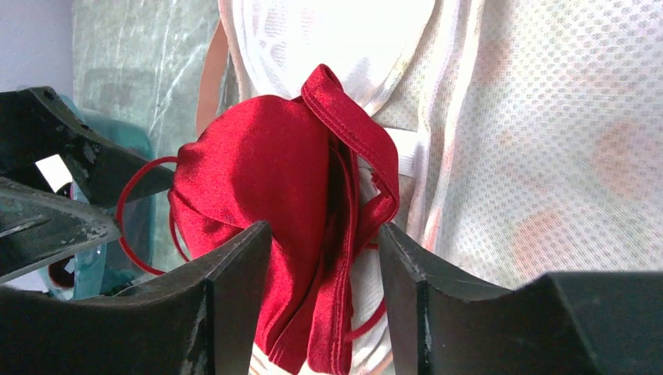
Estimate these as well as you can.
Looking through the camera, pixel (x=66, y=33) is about 59.6 centimetres away.
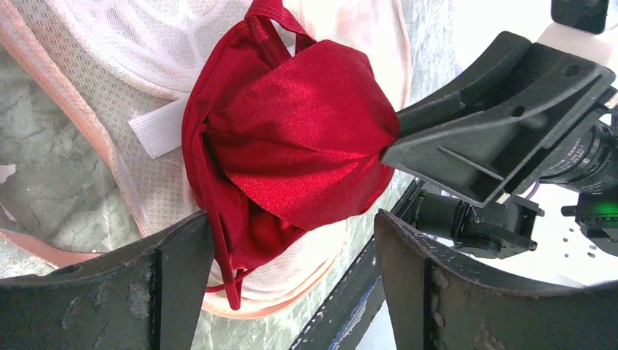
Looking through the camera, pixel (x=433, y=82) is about 49.1 centimetres away.
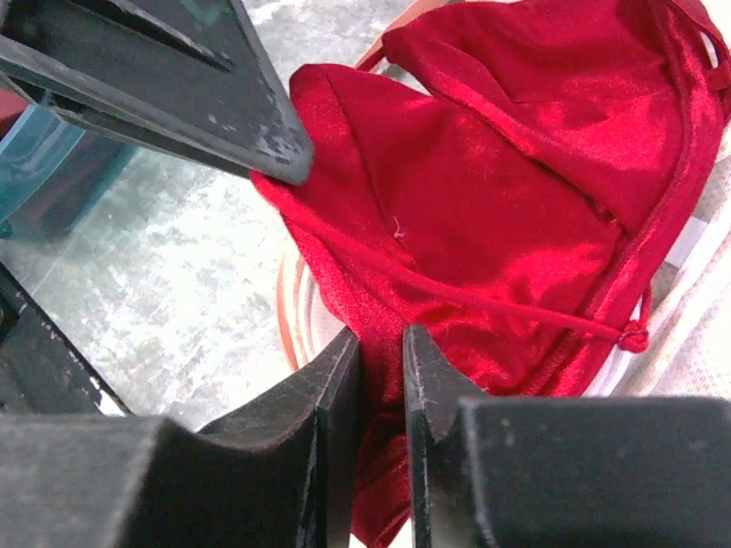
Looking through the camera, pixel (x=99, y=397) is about 32.4 centimetres away.
